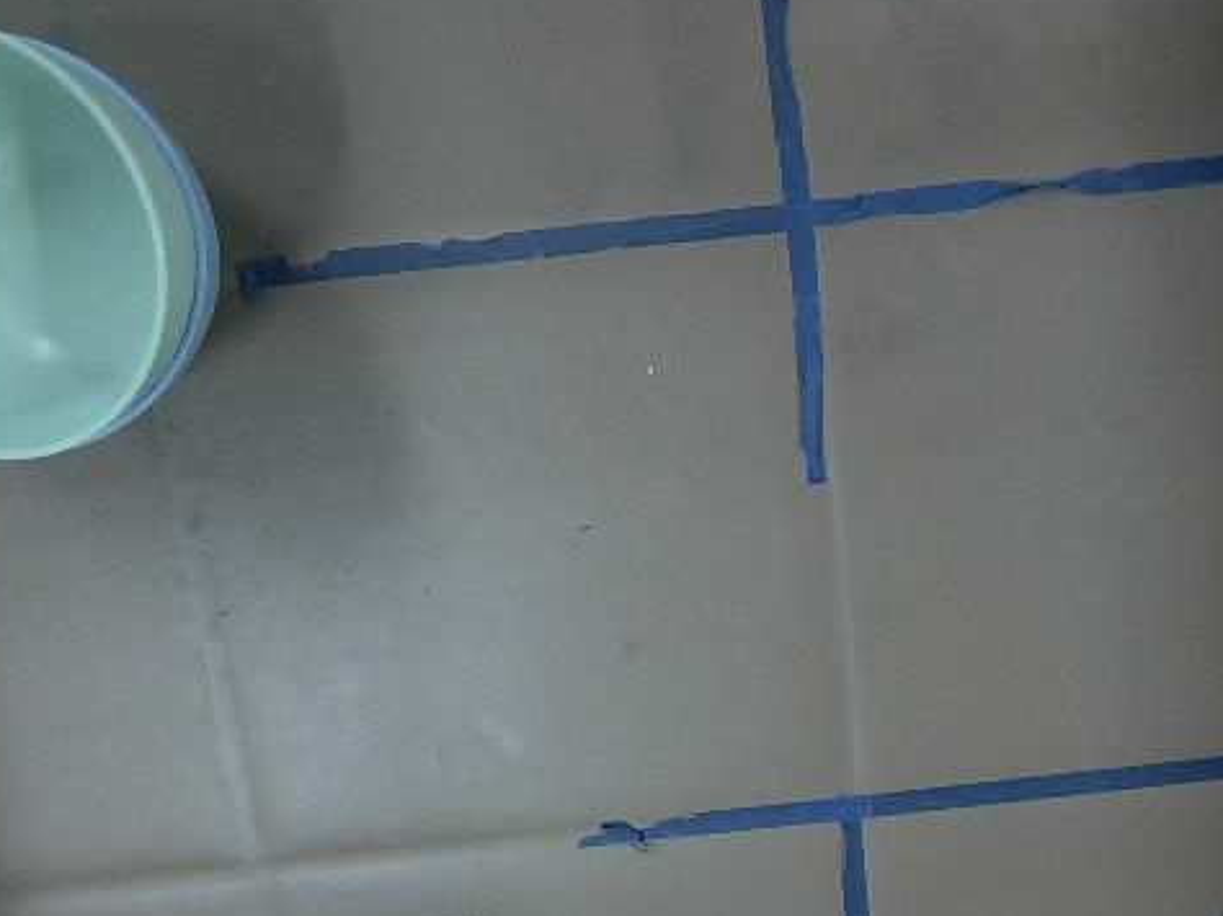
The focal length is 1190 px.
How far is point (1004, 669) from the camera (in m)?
0.48
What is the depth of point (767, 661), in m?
0.48
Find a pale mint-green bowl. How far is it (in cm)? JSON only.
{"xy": [65, 259], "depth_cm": 42.8}
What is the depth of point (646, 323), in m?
0.45
